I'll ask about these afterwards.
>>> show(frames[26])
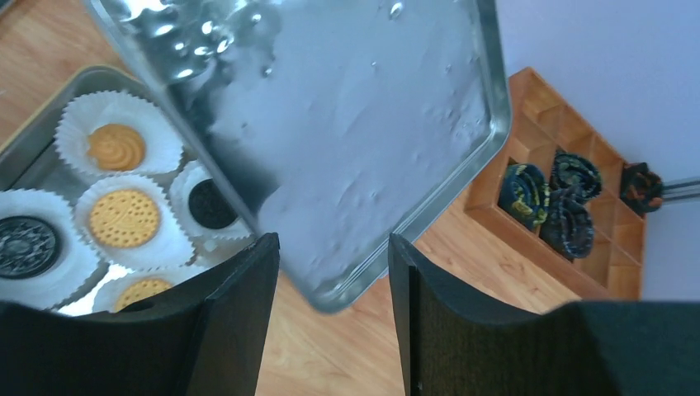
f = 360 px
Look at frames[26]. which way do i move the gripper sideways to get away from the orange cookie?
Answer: right
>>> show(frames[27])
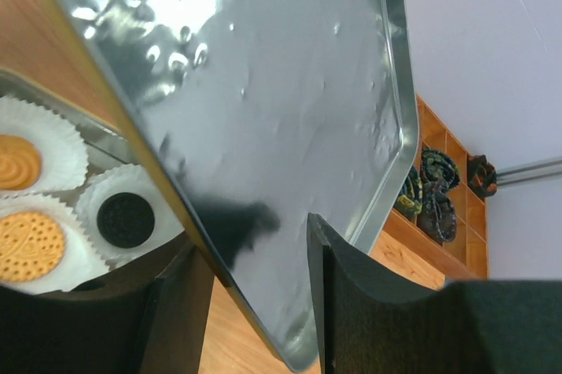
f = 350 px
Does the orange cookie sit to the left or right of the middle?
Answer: left
